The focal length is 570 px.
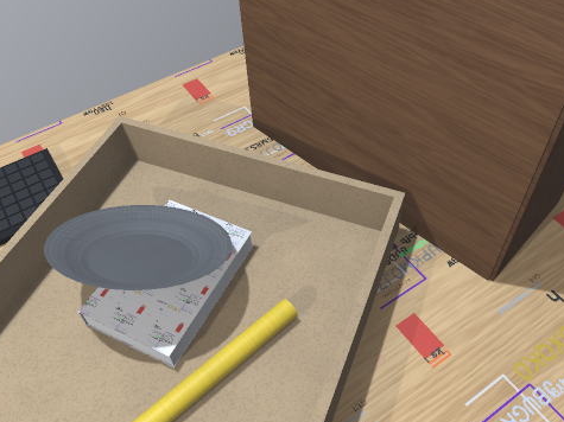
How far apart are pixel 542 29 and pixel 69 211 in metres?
0.569

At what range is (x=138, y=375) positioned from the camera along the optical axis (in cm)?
62.2

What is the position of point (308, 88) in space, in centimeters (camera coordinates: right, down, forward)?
(3.3, -15.4, 70.5)

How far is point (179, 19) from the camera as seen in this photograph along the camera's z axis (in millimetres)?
958

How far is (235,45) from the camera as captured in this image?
1061 mm

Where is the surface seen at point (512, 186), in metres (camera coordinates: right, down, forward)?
(0.229, -0.024, 0.559)

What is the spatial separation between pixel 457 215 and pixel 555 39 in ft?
0.827

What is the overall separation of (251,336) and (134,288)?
0.460 feet

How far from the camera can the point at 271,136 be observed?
2.767ft

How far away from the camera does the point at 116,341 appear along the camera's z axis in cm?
64.7

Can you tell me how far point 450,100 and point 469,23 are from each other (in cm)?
8.7

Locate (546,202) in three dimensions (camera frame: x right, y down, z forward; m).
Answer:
(0.311, -0.011, 0.660)

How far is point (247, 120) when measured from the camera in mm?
874

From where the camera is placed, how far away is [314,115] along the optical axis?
731 mm

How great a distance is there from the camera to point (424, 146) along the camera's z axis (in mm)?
616

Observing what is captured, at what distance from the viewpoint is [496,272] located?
2.168ft
